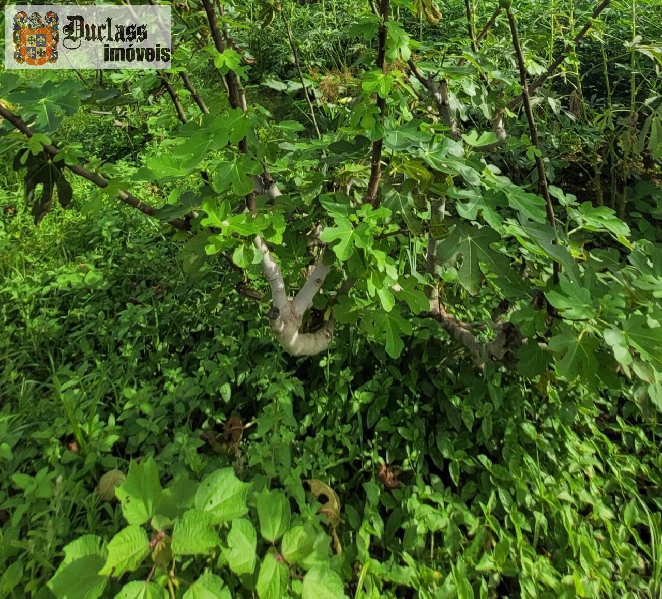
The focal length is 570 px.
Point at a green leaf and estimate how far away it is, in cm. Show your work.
Pixel: (47, 103)
Opposite edges: (10, 101), (79, 96)
Apparent size = √((79 - 10)² + (101 - 96)²) = 69 px
Physical size ≈ 17.7 cm
Distance = focal length · physical size / apparent size = 570 · 17.7 / 69 = 146.2 cm
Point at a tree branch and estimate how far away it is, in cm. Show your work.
Pixel: (533, 127)
Opposite edges: (510, 9), (557, 280)
Apparent size = √((557 - 510)² + (280 - 9)²) = 275 px
Physical size ≈ 78.2 cm
Distance = focal length · physical size / apparent size = 570 · 78.2 / 275 = 162.1 cm
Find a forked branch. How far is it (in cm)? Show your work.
Pixel: (295, 307)
Opposite edges: (257, 235), (312, 355)
Apparent size = √((312 - 257)² + (355 - 235)²) = 132 px
Physical size ≈ 42.1 cm
Distance = focal length · physical size / apparent size = 570 · 42.1 / 132 = 181.8 cm
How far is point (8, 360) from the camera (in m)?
2.304
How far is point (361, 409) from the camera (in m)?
2.084
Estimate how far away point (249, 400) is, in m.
2.126
